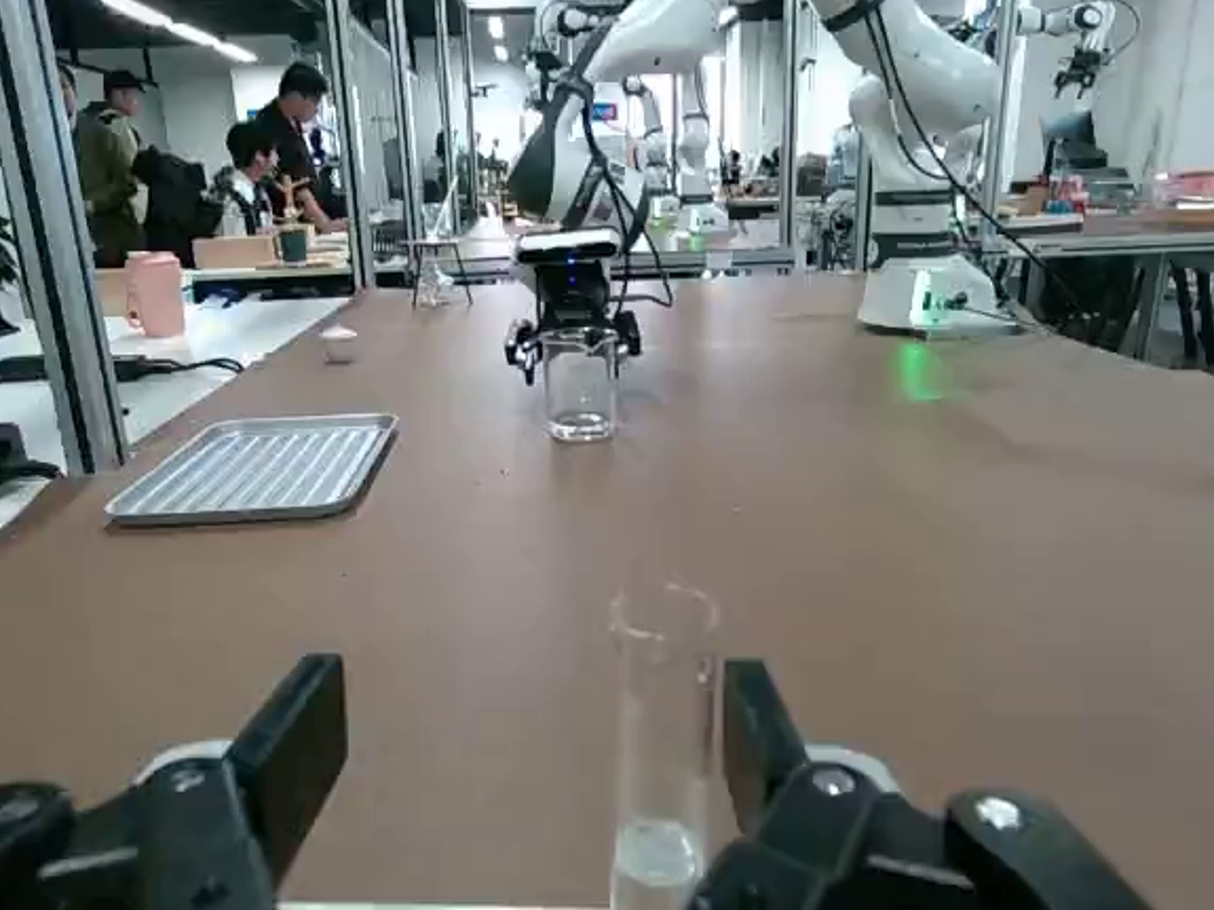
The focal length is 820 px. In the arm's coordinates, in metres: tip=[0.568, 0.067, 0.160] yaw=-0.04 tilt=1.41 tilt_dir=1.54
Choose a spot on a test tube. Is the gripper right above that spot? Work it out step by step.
Test tube: at (661, 742)
Going straight down, the gripper lands: below the image
Gap right in the image ≈ 0.028 m
Gap up in the image ≈ 0.073 m
Image right, in the arm's axes = (cos(yaw), sin(yaw)) = (cos(-0.04), sin(-0.04)) = (0.999, -0.040)
Image up, in the arm's axes = (-sin(yaw), cos(yaw)) = (0.040, 0.999)
Move = gap right × image right + gap up × image up = 0.028 × (0.999, -0.040) + 0.073 × (0.040, 0.999) = (0.031, 0.072) m
Goal = tip + move = (0.568, 0.067) + (0.031, 0.072) = (0.599, 0.139) m
Distance to move = √(0.031² + 0.072²) = 0.078 m
Lined up (within 0.02 m)? 0.078 ≥ 0.02, so no
